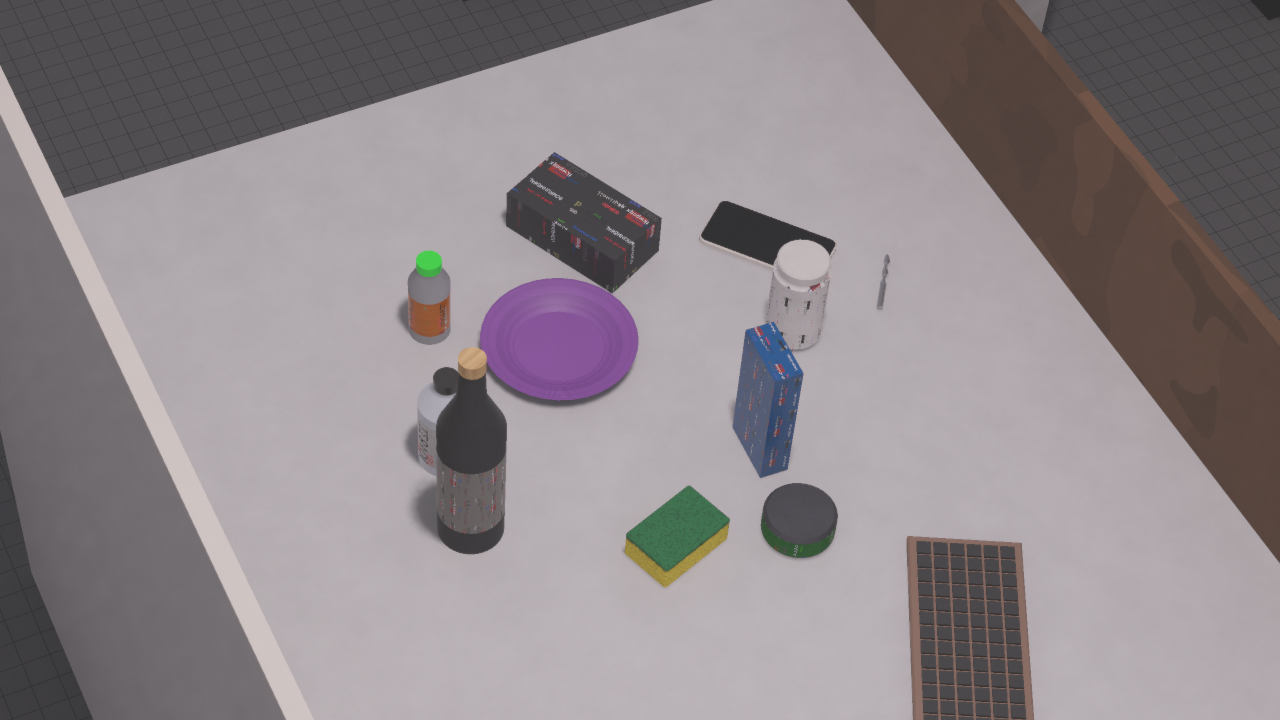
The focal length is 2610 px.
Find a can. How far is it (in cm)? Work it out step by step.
Pixel: (799, 520)
Edge pixels: (762, 513), (835, 527)
Size in the image = √((835 − 762)² + (527 − 513)²) = 74 px
Real size ≈ 8.4 cm
Distance = focal length × real size / size in the image = 2610 × 8.4 / 74 = 296.3 cm
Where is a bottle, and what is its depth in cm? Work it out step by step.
Pixel: (471, 462)
Edge pixels: (436, 451), (506, 451)
Size in the image = 506 − 436 = 70 px
Real size ≈ 7.5 cm
Distance = focal length × real size / size in the image = 2610 × 7.5 / 70 = 279.6 cm
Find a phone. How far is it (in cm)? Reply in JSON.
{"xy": [754, 234], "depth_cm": 324.2}
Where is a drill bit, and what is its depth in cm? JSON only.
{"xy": [883, 284], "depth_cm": 320.2}
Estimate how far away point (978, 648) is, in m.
2.86
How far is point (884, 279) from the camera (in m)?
3.21
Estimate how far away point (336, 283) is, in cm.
316.5
